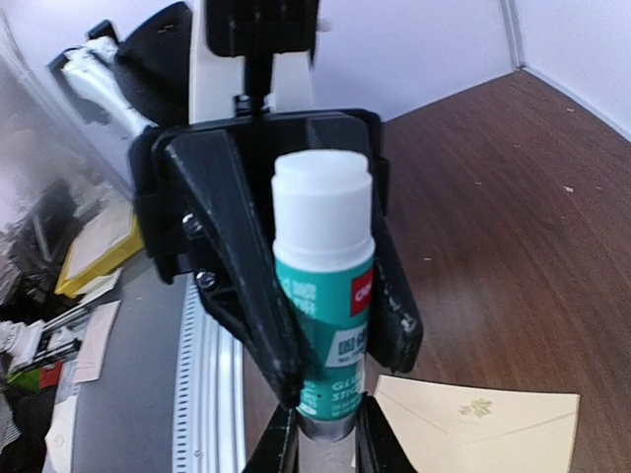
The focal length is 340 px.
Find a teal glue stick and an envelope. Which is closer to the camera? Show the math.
Teal glue stick: pixel (320, 186), depth ≈ 5.2 cm
Envelope: pixel (455, 429), depth ≈ 27.8 cm
Depths: 5.2 < 27.8
Answer: teal glue stick
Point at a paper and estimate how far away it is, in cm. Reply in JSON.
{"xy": [91, 355], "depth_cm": 59.8}
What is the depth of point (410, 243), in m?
0.453
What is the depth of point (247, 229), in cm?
7.1
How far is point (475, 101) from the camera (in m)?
0.598
